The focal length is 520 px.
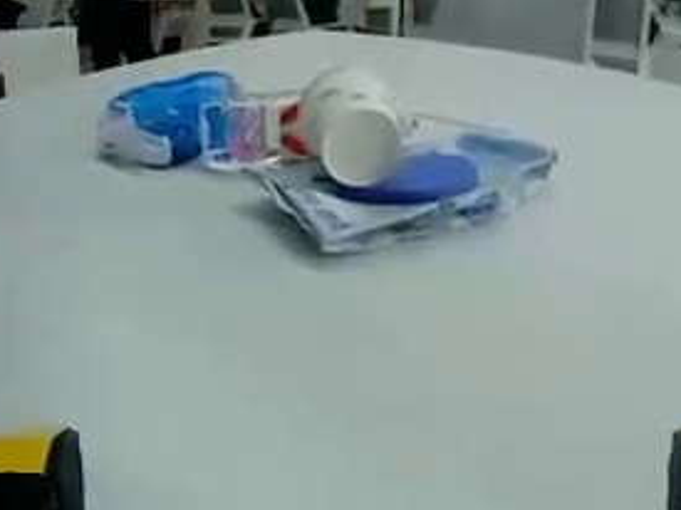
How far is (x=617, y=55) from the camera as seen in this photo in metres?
2.192

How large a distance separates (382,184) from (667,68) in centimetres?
290.2

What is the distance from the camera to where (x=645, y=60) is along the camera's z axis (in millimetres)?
2152

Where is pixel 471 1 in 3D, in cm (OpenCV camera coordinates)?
(37.7, -72.3, 134.6)

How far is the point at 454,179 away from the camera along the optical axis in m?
0.348

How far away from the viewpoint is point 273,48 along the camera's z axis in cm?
100.6

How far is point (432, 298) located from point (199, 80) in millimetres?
343

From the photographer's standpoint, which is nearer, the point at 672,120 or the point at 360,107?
the point at 360,107

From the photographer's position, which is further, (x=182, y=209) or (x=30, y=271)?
(x=182, y=209)

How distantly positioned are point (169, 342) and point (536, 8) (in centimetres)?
137.7

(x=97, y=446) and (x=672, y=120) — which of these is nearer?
(x=97, y=446)

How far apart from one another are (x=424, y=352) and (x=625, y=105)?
0.605 meters

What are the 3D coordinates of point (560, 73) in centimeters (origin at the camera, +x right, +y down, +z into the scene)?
(38.7, -31.4, 82.3)

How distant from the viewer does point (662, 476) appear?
0.520ft

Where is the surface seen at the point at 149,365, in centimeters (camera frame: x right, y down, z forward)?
(-8.5, 5.1, 22.2)

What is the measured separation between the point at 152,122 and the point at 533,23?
3.921 feet

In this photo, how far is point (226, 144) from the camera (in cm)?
43.9

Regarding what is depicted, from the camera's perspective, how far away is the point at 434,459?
0.180m

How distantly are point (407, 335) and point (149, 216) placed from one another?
20.4 cm

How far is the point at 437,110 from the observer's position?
0.577 metres

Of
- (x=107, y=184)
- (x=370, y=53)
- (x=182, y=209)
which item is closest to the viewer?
(x=182, y=209)

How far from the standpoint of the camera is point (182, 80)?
1.576 ft

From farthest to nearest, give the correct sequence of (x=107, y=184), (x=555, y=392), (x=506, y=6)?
1. (x=506, y=6)
2. (x=107, y=184)
3. (x=555, y=392)
